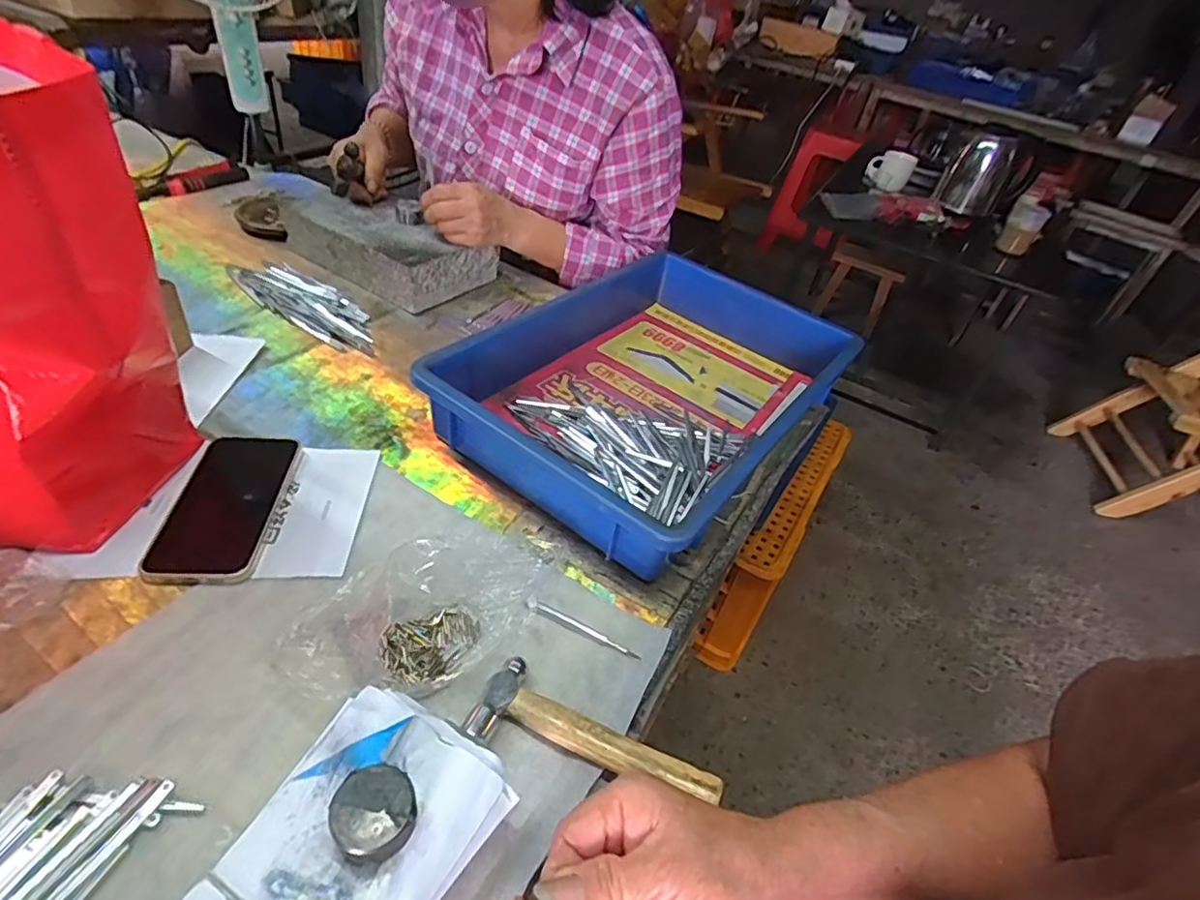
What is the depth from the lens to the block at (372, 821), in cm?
29.7
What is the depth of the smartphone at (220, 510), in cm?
48.2
